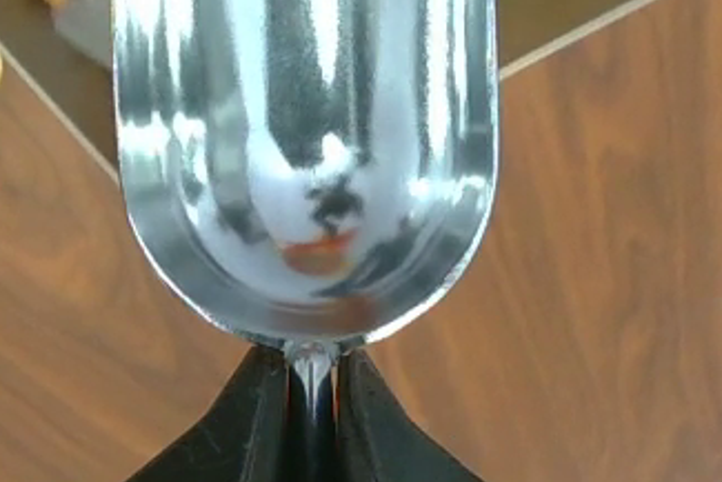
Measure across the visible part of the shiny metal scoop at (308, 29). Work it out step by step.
Actual size ≈ 4.8 cm
Edges: (117, 35), (492, 25)
Apparent size = √((492 − 117)² + (35 − 25)²) = 375 px
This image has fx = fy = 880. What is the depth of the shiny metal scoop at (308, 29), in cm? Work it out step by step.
Distance = focal length × actual size ÷ apparent size = 880 × 4.8 ÷ 375 = 11.3 cm
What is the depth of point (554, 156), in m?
0.33
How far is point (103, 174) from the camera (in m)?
0.29
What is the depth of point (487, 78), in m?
0.11
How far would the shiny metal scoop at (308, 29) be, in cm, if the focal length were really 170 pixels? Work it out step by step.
Distance = focal length × actual size ÷ apparent size = 170 × 4.8 ÷ 375 = 2.2 cm
